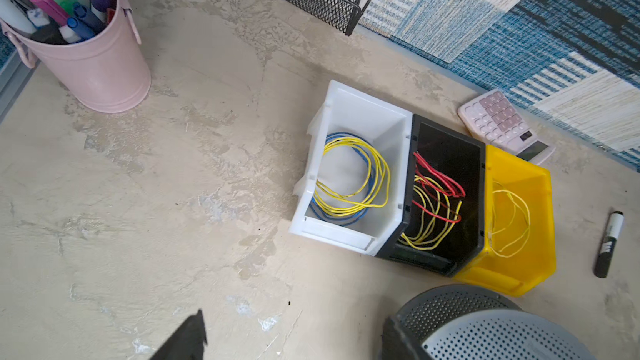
**Question:** If you stood in front of the camera looking at it, would the grey perforated spool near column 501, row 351 be on your right?
**Answer:** No.

**Question:** To tow the yellow bin near column 514, row 274 toward the nearer side edge of the picture, do you pull it right?
**Answer:** Yes.

**Question:** Is the yellow bin near column 514, row 274 more or less of a hazard to an arm working on the left side of the view than to one on the right?
**Answer:** Less.

